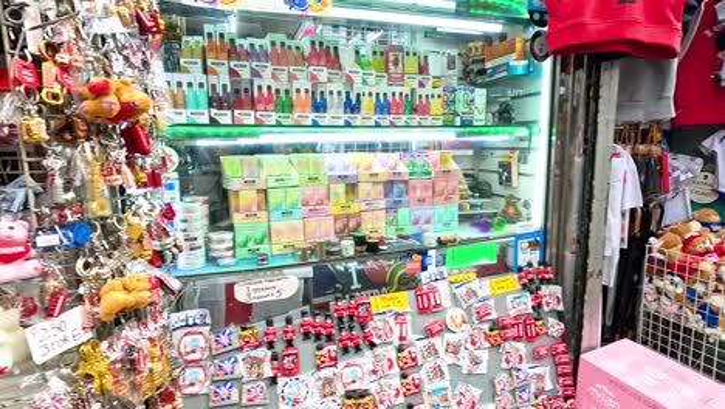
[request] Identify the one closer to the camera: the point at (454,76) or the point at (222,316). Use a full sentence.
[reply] In this photo, of the point at (454,76) and the point at (222,316), the one closer to the camera is the point at (222,316).
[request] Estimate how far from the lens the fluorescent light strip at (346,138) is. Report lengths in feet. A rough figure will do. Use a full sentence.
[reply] The distance from the camera to the fluorescent light strip at (346,138) is 5 ft.
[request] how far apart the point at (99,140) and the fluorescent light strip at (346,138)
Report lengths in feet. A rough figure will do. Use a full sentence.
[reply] The estimated distance from the fluorescent light strip at (346,138) to the point at (99,140) is 3 ft.
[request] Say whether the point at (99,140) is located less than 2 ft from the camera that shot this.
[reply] Nope.
